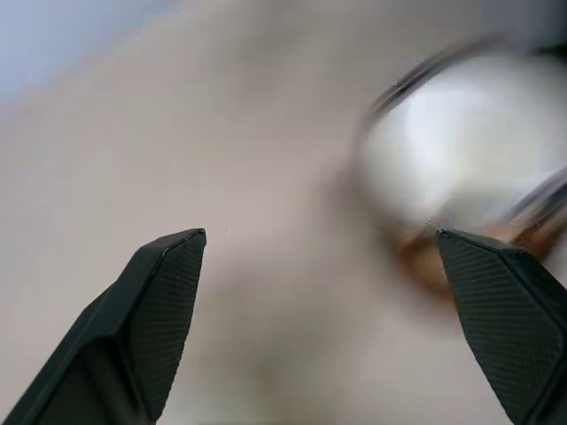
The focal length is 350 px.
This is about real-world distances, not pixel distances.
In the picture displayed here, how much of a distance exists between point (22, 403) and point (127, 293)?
0.070ft

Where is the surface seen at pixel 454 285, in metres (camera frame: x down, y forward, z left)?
(0.019, 0.096, -0.047)

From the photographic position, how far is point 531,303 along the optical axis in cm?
6.4

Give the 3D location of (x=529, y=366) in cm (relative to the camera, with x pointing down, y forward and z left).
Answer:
(2.8, 6.5, -4.6)

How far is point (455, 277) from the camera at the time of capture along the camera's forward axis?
0.095 meters

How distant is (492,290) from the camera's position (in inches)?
3.02

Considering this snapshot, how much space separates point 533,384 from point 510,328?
11 mm

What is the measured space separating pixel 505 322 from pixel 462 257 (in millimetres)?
21

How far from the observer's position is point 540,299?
0.206 ft

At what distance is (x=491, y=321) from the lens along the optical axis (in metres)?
0.077

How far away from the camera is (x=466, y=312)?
89 mm

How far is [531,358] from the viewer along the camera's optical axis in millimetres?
64

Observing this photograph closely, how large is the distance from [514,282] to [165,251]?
72mm

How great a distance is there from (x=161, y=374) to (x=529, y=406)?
7.1cm

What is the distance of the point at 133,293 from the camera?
0.209 feet

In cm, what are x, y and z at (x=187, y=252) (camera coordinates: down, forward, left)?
(1.0, 8.8, 2.4)

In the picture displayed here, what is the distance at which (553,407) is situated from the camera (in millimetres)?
61
